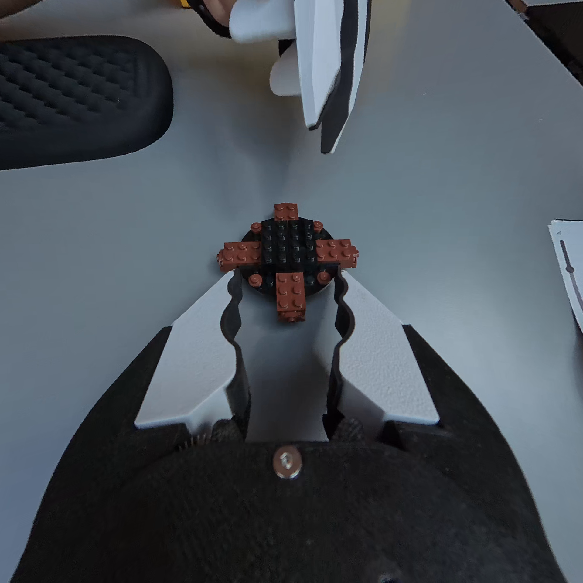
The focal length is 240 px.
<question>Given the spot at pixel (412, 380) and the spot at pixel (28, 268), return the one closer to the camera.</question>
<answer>the spot at pixel (412, 380)</answer>
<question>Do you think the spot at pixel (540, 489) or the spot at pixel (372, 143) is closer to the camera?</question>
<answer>the spot at pixel (540, 489)</answer>
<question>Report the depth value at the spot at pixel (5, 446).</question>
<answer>12.7 centimeters</answer>
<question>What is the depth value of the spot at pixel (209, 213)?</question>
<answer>17.9 centimeters</answer>
